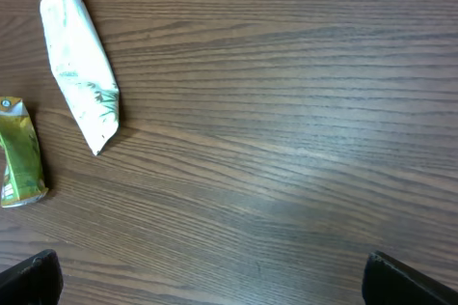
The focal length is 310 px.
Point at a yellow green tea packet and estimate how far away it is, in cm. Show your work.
Location: (4, 115)
Opposite edges: (1, 96), (26, 202)
Span in pixels = √((26 - 1)² + (202 - 96)²) = 109 px
Physical span ≈ 13.2 cm
Depth = focal length · physical span / span in pixels = 310 · 13.2 / 109 = 37.5 cm
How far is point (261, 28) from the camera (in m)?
0.32
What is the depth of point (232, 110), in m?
0.33
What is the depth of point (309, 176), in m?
0.30
